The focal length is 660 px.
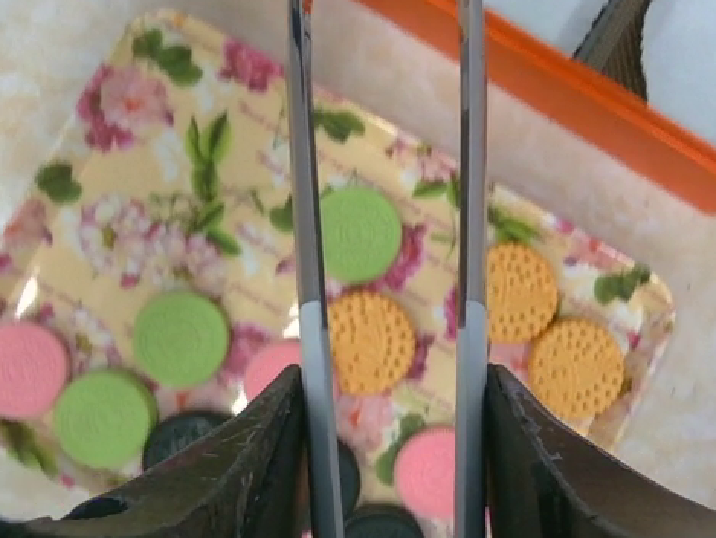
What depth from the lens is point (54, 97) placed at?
0.329m

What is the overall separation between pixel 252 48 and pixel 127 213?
0.099 m

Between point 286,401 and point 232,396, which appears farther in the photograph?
point 232,396

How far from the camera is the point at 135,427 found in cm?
30.9

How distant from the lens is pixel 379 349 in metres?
0.306

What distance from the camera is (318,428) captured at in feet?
0.400

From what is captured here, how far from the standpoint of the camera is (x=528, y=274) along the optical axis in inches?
12.28

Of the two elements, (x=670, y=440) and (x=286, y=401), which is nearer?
(x=286, y=401)

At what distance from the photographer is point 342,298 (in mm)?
309

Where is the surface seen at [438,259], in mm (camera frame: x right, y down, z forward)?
(40, -5, 321)

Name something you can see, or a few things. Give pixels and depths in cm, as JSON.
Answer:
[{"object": "orange cookie", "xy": [370, 343], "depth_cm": 30.6}, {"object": "green cookie", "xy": [359, 233], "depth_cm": 31.3}]

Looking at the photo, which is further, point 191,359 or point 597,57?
point 191,359

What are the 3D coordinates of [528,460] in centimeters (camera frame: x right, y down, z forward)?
(2.4, 2.6, 8.8)

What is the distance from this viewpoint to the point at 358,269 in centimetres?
31.2

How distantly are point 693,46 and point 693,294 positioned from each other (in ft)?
0.418

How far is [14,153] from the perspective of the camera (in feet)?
1.073

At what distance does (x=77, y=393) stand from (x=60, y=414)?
12 mm

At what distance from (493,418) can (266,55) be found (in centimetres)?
25.8
